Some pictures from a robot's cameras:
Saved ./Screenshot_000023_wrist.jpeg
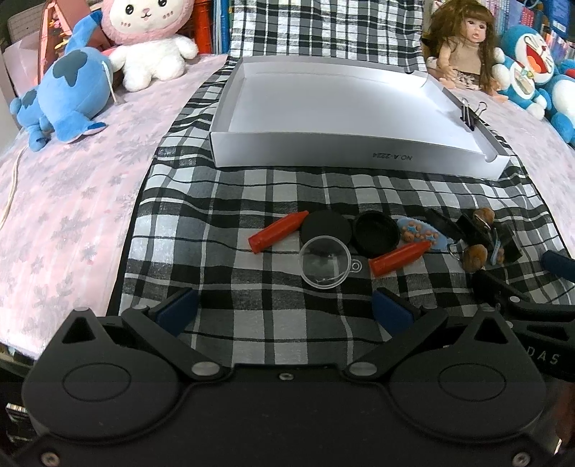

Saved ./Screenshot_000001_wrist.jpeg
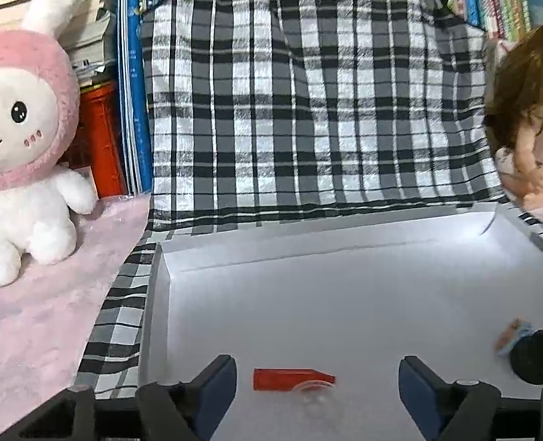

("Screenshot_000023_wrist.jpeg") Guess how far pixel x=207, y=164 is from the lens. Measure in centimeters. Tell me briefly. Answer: 21.8 cm.
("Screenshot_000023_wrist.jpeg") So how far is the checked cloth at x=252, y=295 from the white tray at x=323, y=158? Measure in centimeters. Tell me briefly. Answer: About 12.6 cm apart.
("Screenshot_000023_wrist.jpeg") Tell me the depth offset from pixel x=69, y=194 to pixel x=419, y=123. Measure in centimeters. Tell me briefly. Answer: Roughly 7.5 cm.
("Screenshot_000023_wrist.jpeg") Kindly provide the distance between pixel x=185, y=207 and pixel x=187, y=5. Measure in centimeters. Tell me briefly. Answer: Best guess: 38.6 cm.
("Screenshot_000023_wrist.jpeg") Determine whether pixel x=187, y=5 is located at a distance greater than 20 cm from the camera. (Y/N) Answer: Y
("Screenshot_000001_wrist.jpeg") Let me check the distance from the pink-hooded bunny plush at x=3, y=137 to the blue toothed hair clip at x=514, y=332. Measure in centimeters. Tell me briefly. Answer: About 41.6 cm apart.
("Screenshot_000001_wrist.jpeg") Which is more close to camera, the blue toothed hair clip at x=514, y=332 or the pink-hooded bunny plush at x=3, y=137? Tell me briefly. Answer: Looks like the blue toothed hair clip.
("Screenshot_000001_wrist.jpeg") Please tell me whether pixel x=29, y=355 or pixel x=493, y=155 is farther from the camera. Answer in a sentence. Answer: Pixel x=493, y=155 is further away.
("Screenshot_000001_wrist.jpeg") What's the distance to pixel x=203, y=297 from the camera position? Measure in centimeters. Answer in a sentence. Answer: That's 29.0 cm.
